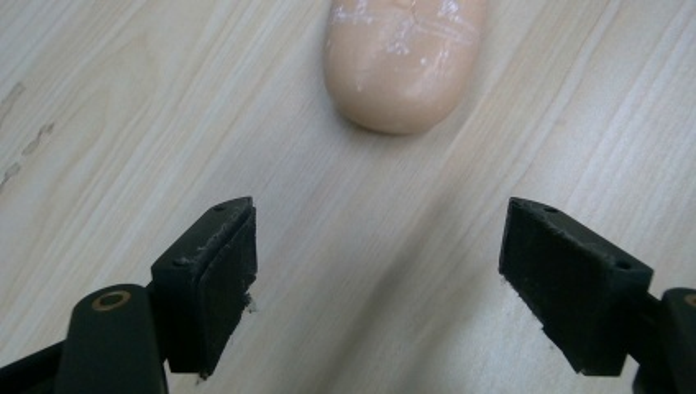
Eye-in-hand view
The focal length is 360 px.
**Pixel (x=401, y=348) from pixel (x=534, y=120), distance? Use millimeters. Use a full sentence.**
The 3D distance between pixel (x=401, y=348) and pixel (x=534, y=120) comes to 103 millimeters.

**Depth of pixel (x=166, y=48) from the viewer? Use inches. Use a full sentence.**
Pixel (x=166, y=48) has a depth from the camera of 6.4 inches.

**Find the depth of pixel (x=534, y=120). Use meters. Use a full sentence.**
From the lens, pixel (x=534, y=120) is about 0.141 meters away.

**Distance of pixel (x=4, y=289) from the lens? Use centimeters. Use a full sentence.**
The range from the camera to pixel (x=4, y=289) is 15.2 centimeters.

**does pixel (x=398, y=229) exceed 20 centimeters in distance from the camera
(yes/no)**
no

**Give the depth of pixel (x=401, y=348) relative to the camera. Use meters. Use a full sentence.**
The depth of pixel (x=401, y=348) is 0.134 meters.

